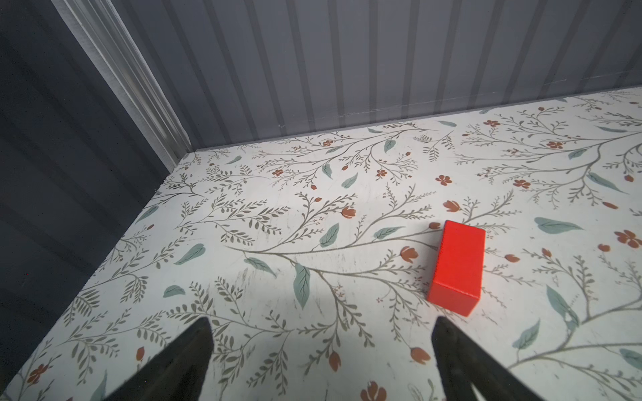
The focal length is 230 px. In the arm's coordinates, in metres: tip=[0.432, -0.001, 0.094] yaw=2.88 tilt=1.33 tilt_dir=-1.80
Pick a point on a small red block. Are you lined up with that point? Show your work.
Small red block: pixel (455, 288)
Going straight down, the gripper lands at: (338, 380)
Error right in the image ≈ 0.083 m
Error up in the image ≈ 0.039 m
Image right, in the arm's axes = (cos(yaw), sin(yaw)) = (cos(2.88), sin(2.88)) = (-0.966, 0.259)
Image up, in the arm's axes = (-sin(yaw), cos(yaw)) = (-0.259, -0.966)
Move = error right × image right + error up × image up = 0.083 × (-0.966, 0.259) + 0.039 × (-0.259, -0.966) = (-0.090, -0.016) m
New position = tip + move = (0.432, -0.001) + (-0.090, -0.016) = (0.342, -0.017) m
Distance to move = √((-0.090)² + (-0.016)²) = 0.091 m
Lined up (within 0.02 m)? 0.091 ≥ 0.02, so no
